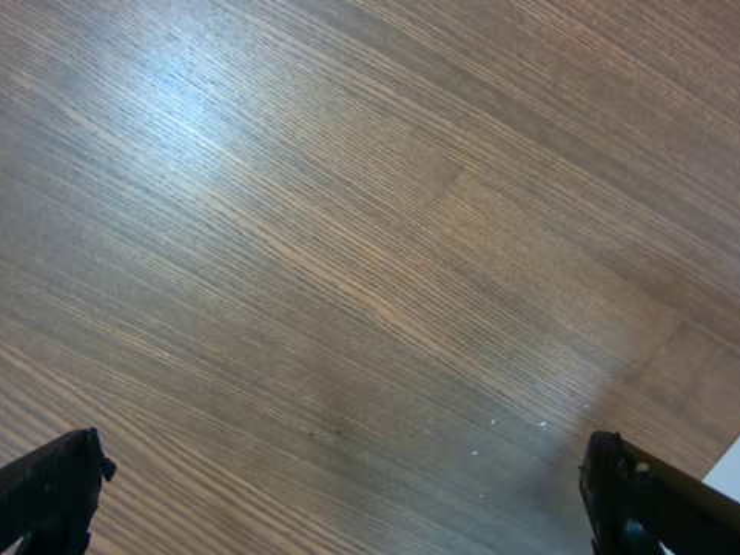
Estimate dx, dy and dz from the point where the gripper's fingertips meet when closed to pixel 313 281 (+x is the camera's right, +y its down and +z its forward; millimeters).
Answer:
(-26, -32, 189)

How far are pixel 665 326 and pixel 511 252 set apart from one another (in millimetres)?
107

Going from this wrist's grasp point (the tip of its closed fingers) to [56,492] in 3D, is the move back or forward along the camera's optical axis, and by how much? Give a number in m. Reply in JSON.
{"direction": "back", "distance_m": 0.017}

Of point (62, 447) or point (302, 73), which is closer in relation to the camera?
point (62, 447)

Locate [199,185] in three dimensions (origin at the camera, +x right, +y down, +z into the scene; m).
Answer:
(-0.094, -0.051, 0.271)

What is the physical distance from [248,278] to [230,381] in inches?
2.41

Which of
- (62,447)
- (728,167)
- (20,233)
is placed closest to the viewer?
(62,447)

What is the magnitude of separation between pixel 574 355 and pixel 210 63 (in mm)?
267

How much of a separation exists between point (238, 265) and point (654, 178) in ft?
0.806

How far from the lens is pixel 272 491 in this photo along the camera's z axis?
296 millimetres

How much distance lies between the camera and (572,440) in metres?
0.311

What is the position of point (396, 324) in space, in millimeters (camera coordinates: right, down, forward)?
(15, 27, 292)

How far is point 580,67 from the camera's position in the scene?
28.6cm

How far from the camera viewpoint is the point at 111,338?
0.903 ft

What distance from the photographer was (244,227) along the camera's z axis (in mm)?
276

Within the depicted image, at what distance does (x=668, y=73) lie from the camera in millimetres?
292

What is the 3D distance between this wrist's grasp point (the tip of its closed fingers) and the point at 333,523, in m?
0.237

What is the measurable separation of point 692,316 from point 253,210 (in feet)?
0.883

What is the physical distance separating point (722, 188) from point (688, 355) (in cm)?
10.1

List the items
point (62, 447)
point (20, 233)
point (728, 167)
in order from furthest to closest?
point (728, 167), point (20, 233), point (62, 447)

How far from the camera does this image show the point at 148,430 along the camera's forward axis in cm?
28.4

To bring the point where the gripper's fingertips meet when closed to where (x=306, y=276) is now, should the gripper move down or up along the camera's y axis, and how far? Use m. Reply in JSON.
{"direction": "up", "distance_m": 0.034}

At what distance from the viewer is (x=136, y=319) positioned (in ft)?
0.905

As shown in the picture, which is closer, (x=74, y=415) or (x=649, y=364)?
(x=74, y=415)

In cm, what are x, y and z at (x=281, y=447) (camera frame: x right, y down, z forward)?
(-5.3, 10.1, 29.3)

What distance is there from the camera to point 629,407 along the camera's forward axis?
0.313 metres

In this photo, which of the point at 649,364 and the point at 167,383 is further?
the point at 649,364
